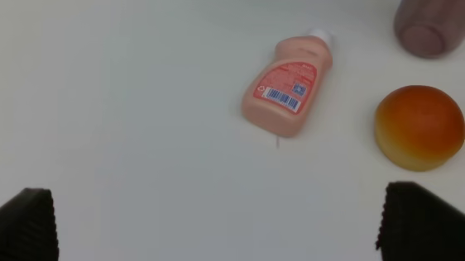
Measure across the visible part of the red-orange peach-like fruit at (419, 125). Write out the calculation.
Real size ≈ 7.0 cm
Edge pixels: (419, 86), (419, 171)
Apparent size = 171 − 86 = 85 px
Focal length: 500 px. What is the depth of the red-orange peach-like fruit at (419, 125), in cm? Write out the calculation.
Distance = focal length × real size / apparent size = 500 × 7.0 / 85 = 41.2 cm
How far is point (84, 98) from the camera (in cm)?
44.9
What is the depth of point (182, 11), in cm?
51.6
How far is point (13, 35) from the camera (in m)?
0.491
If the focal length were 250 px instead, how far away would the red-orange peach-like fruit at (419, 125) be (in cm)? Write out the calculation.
Distance = focal length × real size / apparent size = 250 × 7.0 / 85 = 20.6 cm
